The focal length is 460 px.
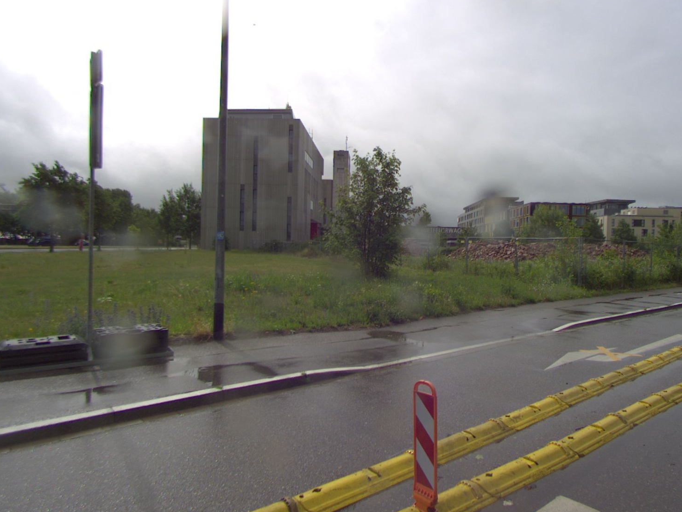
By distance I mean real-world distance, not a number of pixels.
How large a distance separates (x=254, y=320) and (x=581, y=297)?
11128 mm

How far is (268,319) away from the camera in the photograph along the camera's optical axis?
843cm

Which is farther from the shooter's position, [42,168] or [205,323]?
[42,168]

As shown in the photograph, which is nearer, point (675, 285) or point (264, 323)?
point (264, 323)

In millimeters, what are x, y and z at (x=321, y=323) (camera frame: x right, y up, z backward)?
(-343, -1191, -8486)

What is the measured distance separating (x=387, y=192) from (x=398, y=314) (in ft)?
30.1

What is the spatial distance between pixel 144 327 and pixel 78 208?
193 ft

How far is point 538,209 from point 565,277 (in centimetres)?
6058

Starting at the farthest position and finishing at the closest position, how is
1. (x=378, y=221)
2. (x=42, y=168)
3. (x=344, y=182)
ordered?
(x=42, y=168) → (x=344, y=182) → (x=378, y=221)

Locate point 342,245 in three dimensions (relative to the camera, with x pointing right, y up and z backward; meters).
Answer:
(0.08, 0.42, -18.75)

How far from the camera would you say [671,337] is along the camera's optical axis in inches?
322

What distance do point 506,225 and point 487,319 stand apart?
73806 millimetres

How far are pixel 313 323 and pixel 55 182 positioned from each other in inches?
2269

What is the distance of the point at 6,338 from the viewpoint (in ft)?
19.9

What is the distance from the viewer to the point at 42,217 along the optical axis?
176 feet

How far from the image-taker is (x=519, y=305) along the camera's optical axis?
12157 mm

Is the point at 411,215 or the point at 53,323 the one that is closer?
the point at 53,323

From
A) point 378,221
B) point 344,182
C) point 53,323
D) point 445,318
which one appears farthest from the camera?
point 344,182

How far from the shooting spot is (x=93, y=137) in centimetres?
532

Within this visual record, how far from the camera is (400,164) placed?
1906cm

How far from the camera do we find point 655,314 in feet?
38.3

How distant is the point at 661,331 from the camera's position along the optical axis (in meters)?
8.78

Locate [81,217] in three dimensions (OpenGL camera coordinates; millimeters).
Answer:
(-32997, 4734, -59759)
